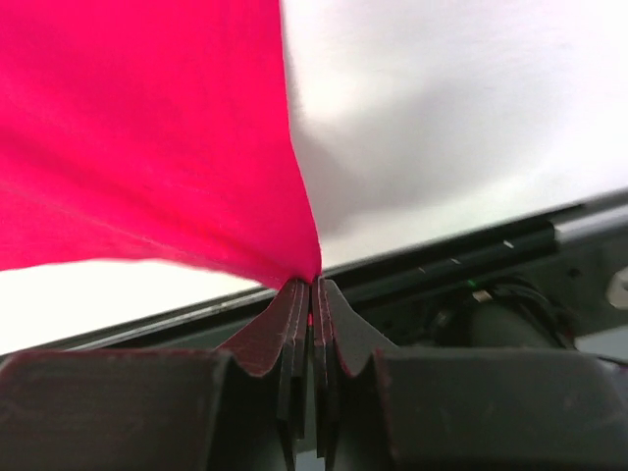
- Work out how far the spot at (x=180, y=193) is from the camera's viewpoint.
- Close to 166mm.
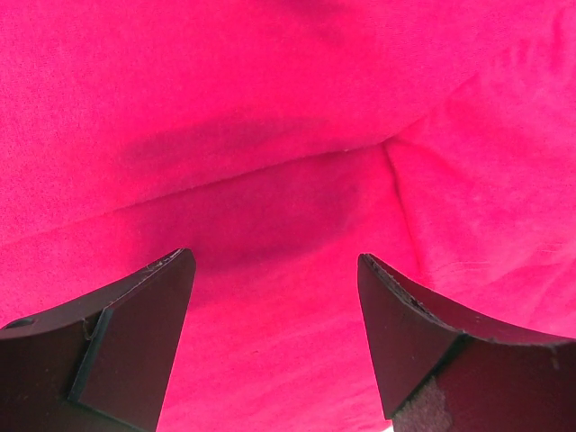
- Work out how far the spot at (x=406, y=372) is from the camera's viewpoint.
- Close to 89mm.
